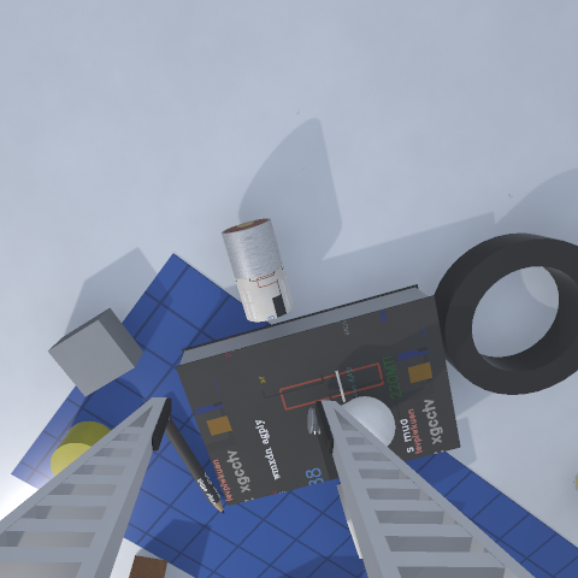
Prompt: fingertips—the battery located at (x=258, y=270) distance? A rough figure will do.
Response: Looks like 14 cm.

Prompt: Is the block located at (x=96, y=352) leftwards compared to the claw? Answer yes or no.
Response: yes

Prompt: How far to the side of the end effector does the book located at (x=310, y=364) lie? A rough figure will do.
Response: 4 cm to the right.

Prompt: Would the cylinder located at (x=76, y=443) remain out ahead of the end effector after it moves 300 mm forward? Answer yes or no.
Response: no

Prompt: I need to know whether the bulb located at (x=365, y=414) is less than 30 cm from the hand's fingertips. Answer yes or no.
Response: yes

